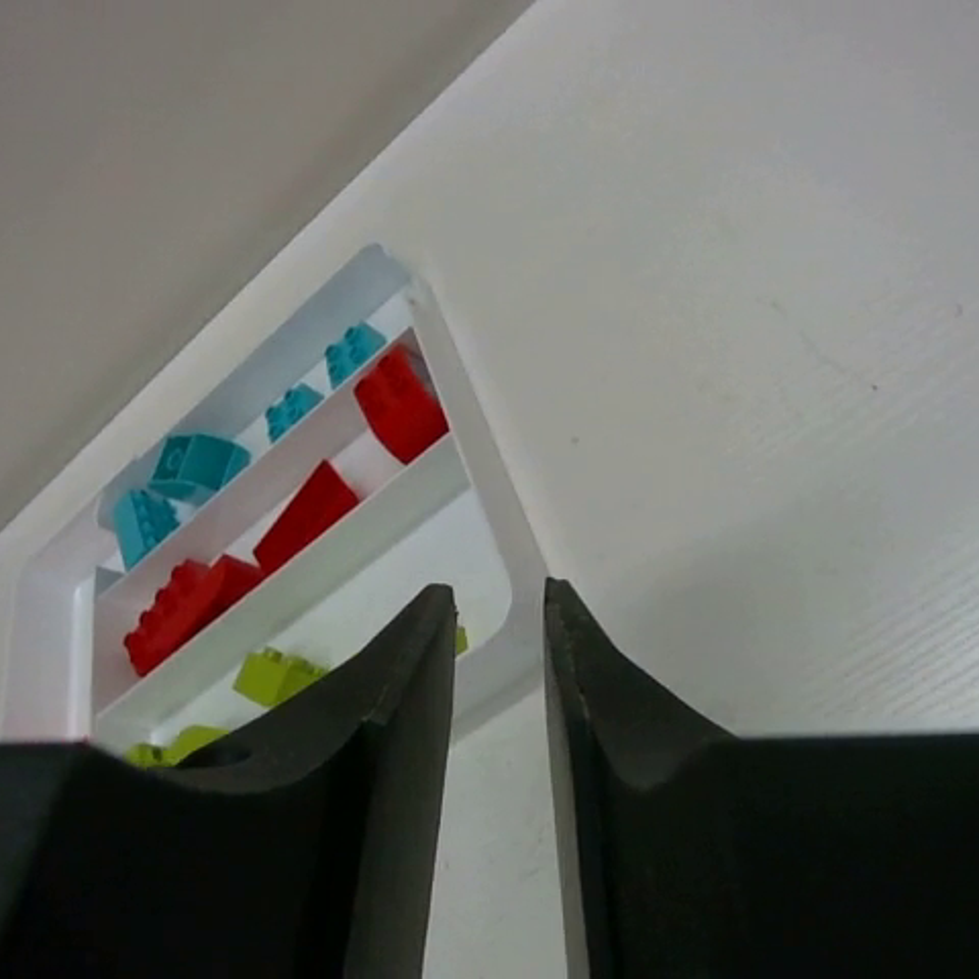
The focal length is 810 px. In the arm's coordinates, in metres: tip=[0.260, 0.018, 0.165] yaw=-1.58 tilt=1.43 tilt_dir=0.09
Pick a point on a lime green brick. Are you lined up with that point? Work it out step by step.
Lime green brick: at (270, 678)
Where the gripper would land if lowered straight down: (789, 747)
Offset right in the image ≈ -0.212 m
Offset up in the image ≈ 0.051 m
Image right, in the arm's axes = (cos(yaw), sin(yaw)) = (cos(-1.58), sin(-1.58)) = (-0.009, -1.000)
Image up, in the arm's axes = (-sin(yaw), cos(yaw)) = (1.000, -0.009)
Move = offset right × image right + offset up × image up = -0.212 × (-0.009, -1.000) + 0.051 × (1.000, -0.009) = (0.053, 0.212) m
Goal = tip + move = (0.260, 0.018) + (0.053, 0.212) = (0.313, 0.230) m
Length of the move = √(0.053² + 0.212²) = 0.219 m
Lined up (within 0.02 m)? 0.219 ≥ 0.02, so no
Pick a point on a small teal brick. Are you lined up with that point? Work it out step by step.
Small teal brick: at (302, 398)
Where the gripper would land if lowered straight down: (789, 747)
Offset right in the image ≈ -0.229 m
Offset up in the image ≈ 0.216 m
Image right, in the arm's axes = (cos(yaw), sin(yaw)) = (cos(-1.58), sin(-1.58)) = (-0.009, -1.000)
Image up, in the arm's axes = (-sin(yaw), cos(yaw)) = (1.000, -0.009)
Move = offset right × image right + offset up × image up = -0.229 × (-0.009, -1.000) + 0.216 × (1.000, -0.009) = (0.218, 0.227) m
Goal = tip + move = (0.260, 0.018) + (0.218, 0.227) = (0.478, 0.245) m
Length of the move = √(0.218² + 0.227²) = 0.315 m
Lined up (within 0.02 m)? 0.315 ≥ 0.02, so no
